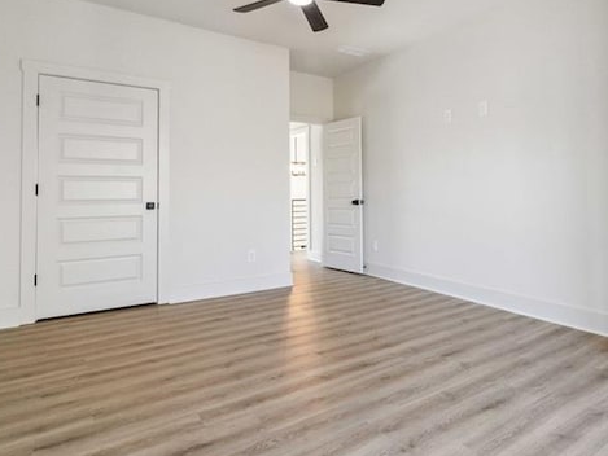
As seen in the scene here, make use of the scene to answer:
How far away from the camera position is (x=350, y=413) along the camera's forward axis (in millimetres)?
1849

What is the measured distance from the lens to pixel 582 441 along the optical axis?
5.10ft

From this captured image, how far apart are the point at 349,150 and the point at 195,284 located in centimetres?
259

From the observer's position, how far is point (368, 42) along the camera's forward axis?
424 cm

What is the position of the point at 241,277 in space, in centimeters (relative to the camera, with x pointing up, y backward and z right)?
(-52, -432, -64)

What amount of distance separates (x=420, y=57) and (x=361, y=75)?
3.40 ft

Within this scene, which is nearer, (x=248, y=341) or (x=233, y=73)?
(x=248, y=341)

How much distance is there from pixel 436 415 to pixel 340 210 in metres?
3.85

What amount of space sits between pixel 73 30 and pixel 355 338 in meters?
3.43

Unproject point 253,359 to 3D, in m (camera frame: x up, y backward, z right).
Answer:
(-0.81, -2.53, -0.30)

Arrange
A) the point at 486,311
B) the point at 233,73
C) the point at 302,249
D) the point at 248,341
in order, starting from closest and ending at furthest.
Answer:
the point at 248,341 < the point at 486,311 < the point at 233,73 < the point at 302,249

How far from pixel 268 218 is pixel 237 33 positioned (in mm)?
1936

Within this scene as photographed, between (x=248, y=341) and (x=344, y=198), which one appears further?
(x=344, y=198)

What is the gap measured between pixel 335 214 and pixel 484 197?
234cm

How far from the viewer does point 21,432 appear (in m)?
1.83

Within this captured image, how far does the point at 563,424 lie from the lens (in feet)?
5.49

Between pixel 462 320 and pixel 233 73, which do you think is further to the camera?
pixel 233 73

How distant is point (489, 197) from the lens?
11.7 feet

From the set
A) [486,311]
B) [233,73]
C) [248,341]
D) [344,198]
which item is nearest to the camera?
[248,341]

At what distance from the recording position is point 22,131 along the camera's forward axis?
334 centimetres

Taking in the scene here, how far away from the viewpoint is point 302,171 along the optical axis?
8.12 meters

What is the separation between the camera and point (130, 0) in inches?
136

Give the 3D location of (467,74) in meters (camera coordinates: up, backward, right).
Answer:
(1.50, -3.71, 1.59)
